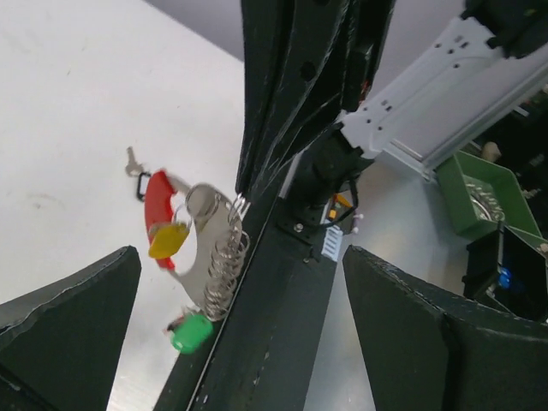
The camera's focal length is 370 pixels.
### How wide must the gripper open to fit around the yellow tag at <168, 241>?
~0.8 inches.

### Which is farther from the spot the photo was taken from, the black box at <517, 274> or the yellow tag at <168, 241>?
The black box.

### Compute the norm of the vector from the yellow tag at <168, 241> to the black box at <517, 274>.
~30.4 inches.

